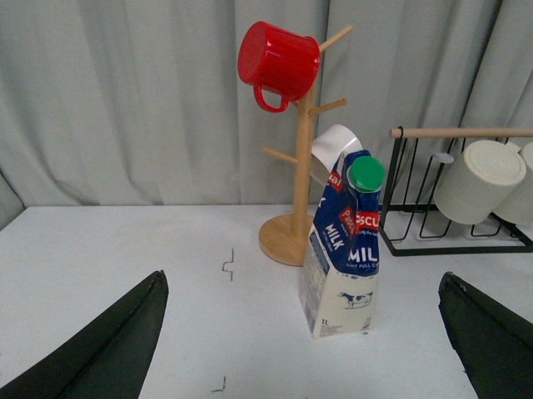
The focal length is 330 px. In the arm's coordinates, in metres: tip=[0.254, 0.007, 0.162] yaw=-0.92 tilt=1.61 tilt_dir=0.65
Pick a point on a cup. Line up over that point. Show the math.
Cup: pixel (278, 61)
Where the gripper would land: below the image
Error right in the image ~ 0.004 m
Error up in the image ~ 0.291 m
Image right, in the arm's axes = (cos(yaw), sin(yaw)) = (cos(-0.92), sin(-0.92)) = (0.606, -0.796)
Image up, in the arm's axes = (-sin(yaw), cos(yaw)) = (0.796, 0.606)
Move = error right * image right + error up * image up = 0.004 * (0.606, -0.796) + 0.291 * (0.796, 0.606) = (0.234, 0.173) m
Target = tip + move = (0.254, 0.007) + (0.234, 0.173) = (0.488, 0.180) m
Length of the move = sqrt(0.234**2 + 0.173**2) = 0.291 m
Already lined up (within 0.02 m)? 0.291 >= 0.02, so no
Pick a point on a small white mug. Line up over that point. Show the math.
Small white mug: pixel (489, 169)
Where the gripper would land: below the image
Error right in the image ~ 0.266 m
Error up in the image ~ 0.294 m
Image right, in the arm's axes = (cos(yaw), sin(yaw)) = (cos(-0.92), sin(-0.92)) = (0.606, -0.796)
Image up, in the arm's axes = (-sin(yaw), cos(yaw)) = (0.796, 0.606)
Move = error right * image right + error up * image up = 0.266 * (0.606, -0.796) + 0.294 * (0.796, 0.606) = (0.395, -0.034) m
Target = tip + move = (0.254, 0.007) + (0.395, -0.034) = (0.649, -0.027) m
Length of the move = sqrt(0.395**2 + (-0.034)**2) = 0.396 m
Already lined up (within 0.02 m)? 0.396 >= 0.02, so no
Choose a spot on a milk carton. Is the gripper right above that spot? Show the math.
Milk carton: pixel (337, 294)
Where the gripper would land: below the image
Error right in the image ~ 0.065 m
Error up in the image ~ 0.165 m
Image right, in the arm's axes = (cos(yaw), sin(yaw)) = (cos(-0.92), sin(-0.92)) = (0.606, -0.796)
Image up, in the arm's axes = (-sin(yaw), cos(yaw)) = (0.796, 0.606)
Move = error right * image right + error up * image up = 0.065 * (0.606, -0.796) + 0.165 * (0.796, 0.606) = (0.171, 0.048) m
Target = tip + move = (0.254, 0.007) + (0.171, 0.048) = (0.425, 0.055) m
Length of the move = sqrt(0.171**2 + 0.048**2) = 0.178 m
Lined up (within 0.02 m)? 0.178 >= 0.02, so no
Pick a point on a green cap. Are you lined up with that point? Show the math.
Green cap: pixel (367, 172)
Where the gripper would land: below the image
Error right in the image ~ 0.078 m
Error up in the image ~ 0.180 m
Image right, in the arm's axes = (cos(yaw), sin(yaw)) = (cos(-0.92), sin(-0.92)) = (0.606, -0.796)
Image up, in the arm's axes = (-sin(yaw), cos(yaw)) = (0.796, 0.606)
Move = error right * image right + error up * image up = 0.078 * (0.606, -0.796) + 0.180 * (0.796, 0.606) = (0.191, 0.047) m
Target = tip + move = (0.254, 0.007) + (0.191, 0.047) = (0.445, 0.054) m
Length of the move = sqrt(0.191**2 + 0.047**2) = 0.197 m
Lined up (within 0.02 m)? 0.197 >= 0.02, so no
